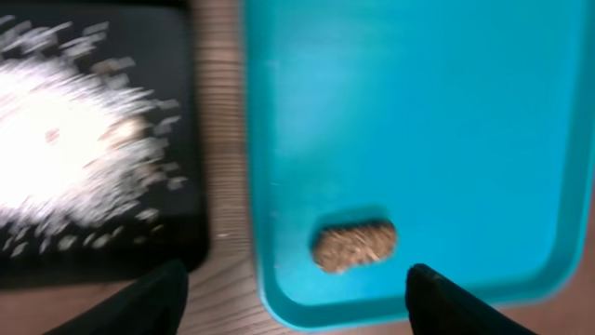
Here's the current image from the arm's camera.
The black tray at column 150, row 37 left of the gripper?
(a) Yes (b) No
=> a
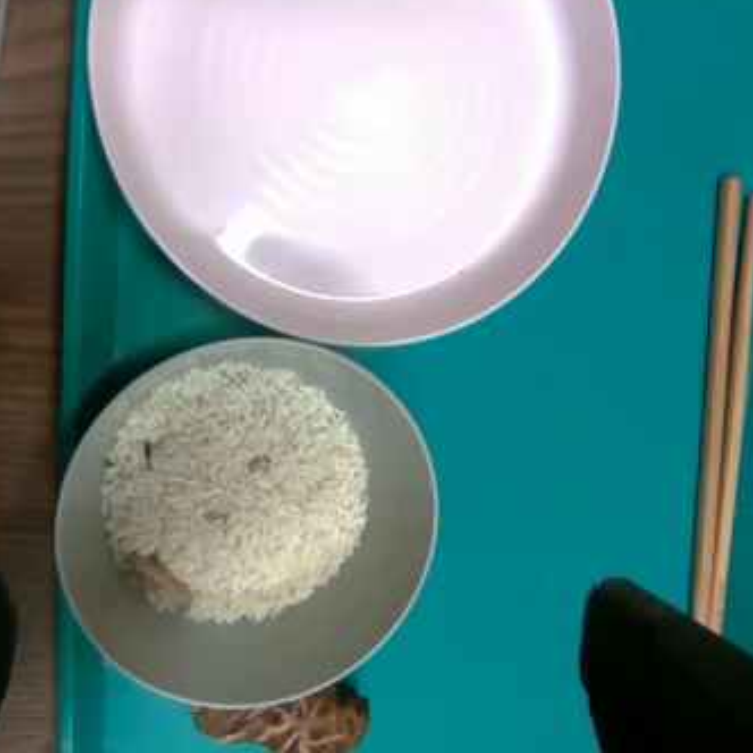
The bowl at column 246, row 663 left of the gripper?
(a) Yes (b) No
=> a
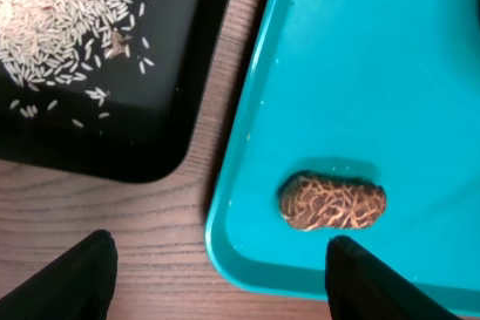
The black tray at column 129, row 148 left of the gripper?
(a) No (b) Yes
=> b
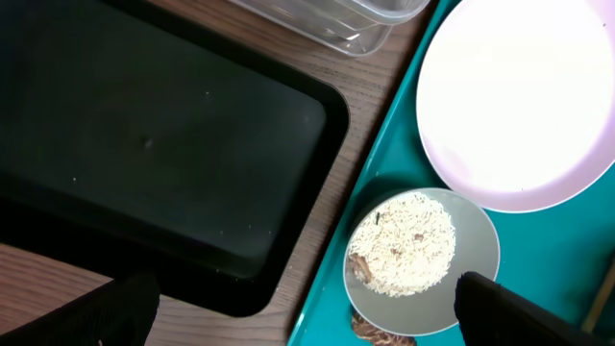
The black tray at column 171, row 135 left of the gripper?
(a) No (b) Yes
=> b
